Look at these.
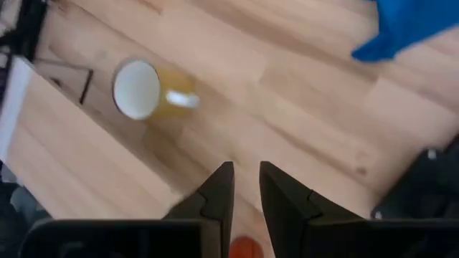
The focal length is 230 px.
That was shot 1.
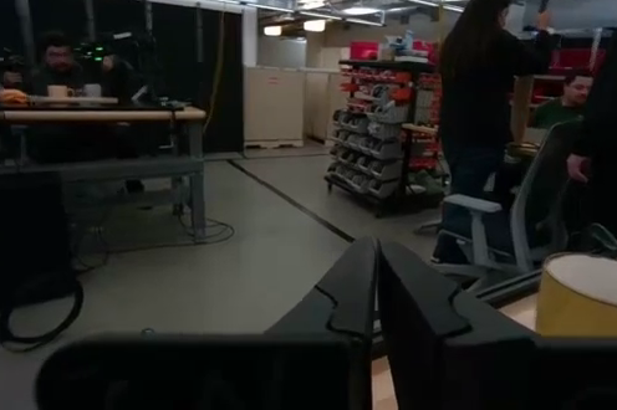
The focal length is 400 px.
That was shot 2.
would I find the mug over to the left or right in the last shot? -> Right.
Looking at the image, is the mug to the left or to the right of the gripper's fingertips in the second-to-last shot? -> Left.
